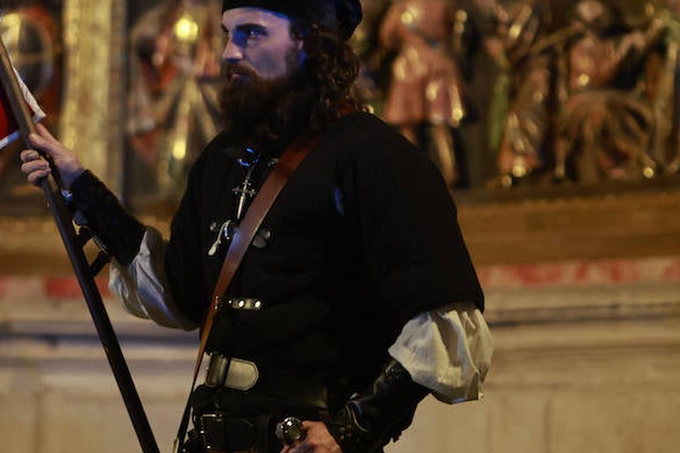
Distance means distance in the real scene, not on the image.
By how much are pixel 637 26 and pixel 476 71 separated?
856mm

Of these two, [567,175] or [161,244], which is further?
[567,175]

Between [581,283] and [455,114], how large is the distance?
1.22 meters

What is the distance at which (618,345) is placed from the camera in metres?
14.1

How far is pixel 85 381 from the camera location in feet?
51.5

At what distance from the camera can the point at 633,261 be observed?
14200 mm

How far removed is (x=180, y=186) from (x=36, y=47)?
0.78m

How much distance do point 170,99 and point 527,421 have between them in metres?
2.30

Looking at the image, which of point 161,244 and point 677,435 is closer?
point 161,244

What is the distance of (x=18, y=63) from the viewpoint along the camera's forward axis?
52.9 feet

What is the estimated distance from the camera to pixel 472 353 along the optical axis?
25.8ft

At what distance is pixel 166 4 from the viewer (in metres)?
16.1

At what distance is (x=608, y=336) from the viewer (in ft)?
46.3

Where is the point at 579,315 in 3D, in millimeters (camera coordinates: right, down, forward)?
(764, 283, 14186)

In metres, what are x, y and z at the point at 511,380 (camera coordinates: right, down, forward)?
(0.56, 0.51, 14.56)

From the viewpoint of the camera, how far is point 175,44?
631 inches

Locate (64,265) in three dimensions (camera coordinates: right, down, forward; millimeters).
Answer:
(-997, 142, 16006)

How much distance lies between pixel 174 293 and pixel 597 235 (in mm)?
5847

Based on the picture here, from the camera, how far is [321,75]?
8.40 meters

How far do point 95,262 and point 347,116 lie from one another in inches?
30.9

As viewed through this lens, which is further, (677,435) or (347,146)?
(677,435)
